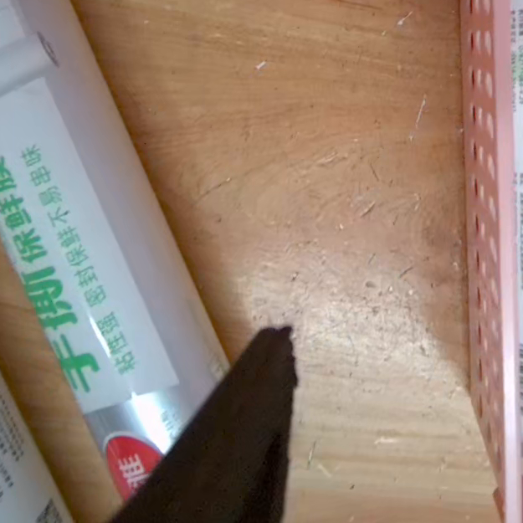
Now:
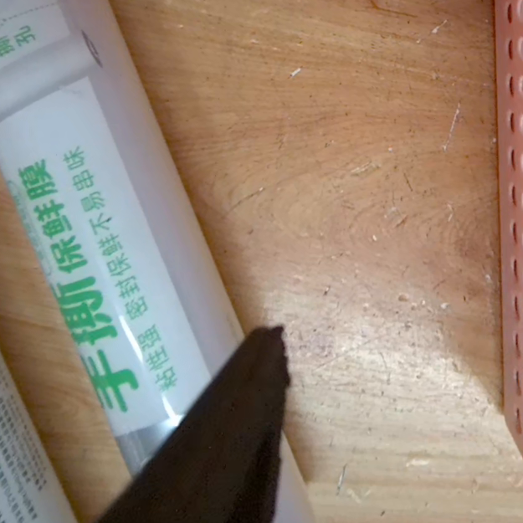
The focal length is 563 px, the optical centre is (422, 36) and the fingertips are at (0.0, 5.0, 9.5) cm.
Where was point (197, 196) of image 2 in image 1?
[164, 186]
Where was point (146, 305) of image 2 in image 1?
[105, 294]
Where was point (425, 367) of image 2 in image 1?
[392, 351]
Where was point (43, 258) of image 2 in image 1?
[8, 248]
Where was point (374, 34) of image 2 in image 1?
[338, 27]
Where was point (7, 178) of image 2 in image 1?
out of view
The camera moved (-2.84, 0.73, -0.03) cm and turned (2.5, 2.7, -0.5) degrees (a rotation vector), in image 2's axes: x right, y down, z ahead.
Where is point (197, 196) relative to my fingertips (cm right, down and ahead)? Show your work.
In image 1: (164, 186)
Lens distortion: small
Without the rotation = (164, 186) rotated by (-2.5, -2.7, 0.5) degrees = (126, 214)
Parallax in x = 126 - 197 = -71 px
Pixels from centre = 126 - 422 = -296 px
Depth = (focal length * move right - pixels from centre * move ahead) / parallax = (563 * (-2.84) - (-296) * (-0.03)) / (-71) = (-1598.92 - 8.88) / (-71) = -1607.8 / (-71) = 22.6 cm
Right of the camera ~ -9.1 cm
Down from the camera ~ 6.0 cm
From the fingertips = (right, down, depth) - fingertips = (-9.1, 6.0, 22.6) - (0.0, 5.0, 9.5) = (-9.1, 1.0, 13.1) cm
Between the fingers? no
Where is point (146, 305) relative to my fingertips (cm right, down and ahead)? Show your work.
In image 1: (105, 294)
Lens distortion: small
Without the rotation = (105, 294) rotated by (-2.5, -2.7, 0.5) degrees = (59, 329)
Parallax in x = 59 - 146 = -87 px
Pixels from centre = 59 - 422 = -363 px
Depth = (focal length * move right - pixels from centre * move ahead) / parallax = (563 * (-2.84) - (-363) * (-0.03)) / (-87) = (-1598.92 - 10.89) / (-87) = -1609.81 / (-87) = 18.5 cm
Right of the camera ~ -9.1 cm
Down from the camera ~ 8.3 cm
From the fingertips = (right, down, depth) - fingertips = (-9.1, 8.3, 18.5) - (0.0, 5.0, 9.5) = (-9.1, 3.3, 9.0) cm
Between the fingers? no
